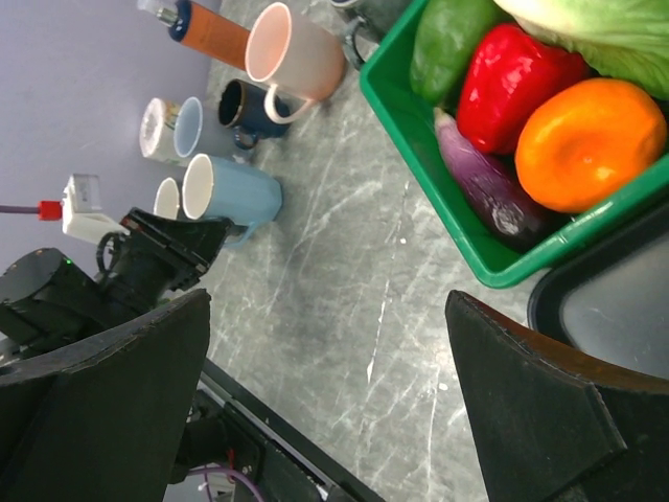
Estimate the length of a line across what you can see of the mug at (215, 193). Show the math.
Actual size ≈ 11.9 cm
Opposite edges: (185, 176), (265, 222)
Size in the image = √((265 - 185)² + (222 - 176)²) = 92 px
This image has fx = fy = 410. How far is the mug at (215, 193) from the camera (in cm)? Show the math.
Distance from the camera = focal length · actual size / size in the image = 410 · 11.9 / 92 = 53.0 cm
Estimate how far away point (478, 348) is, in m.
0.114
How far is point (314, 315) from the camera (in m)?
0.499
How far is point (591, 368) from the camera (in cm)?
7.7
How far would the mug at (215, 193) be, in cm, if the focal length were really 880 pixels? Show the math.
Distance from the camera = focal length · actual size / size in the image = 880 · 11.9 / 92 = 113.8 cm
